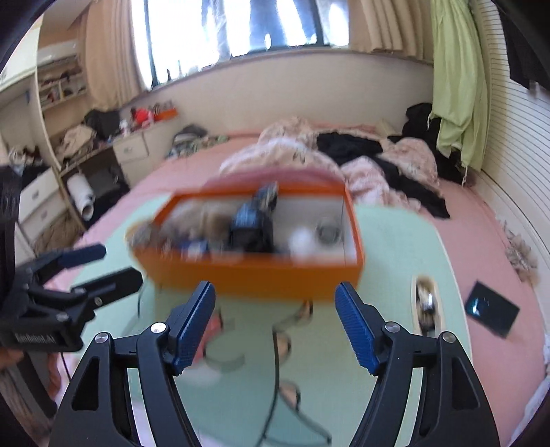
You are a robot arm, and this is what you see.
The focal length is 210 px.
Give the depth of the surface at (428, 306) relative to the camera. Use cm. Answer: 17.1 centimetres
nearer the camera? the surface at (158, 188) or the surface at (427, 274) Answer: the surface at (427, 274)
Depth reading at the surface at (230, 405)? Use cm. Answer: 12.8 centimetres
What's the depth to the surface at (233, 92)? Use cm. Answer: 116.7 centimetres
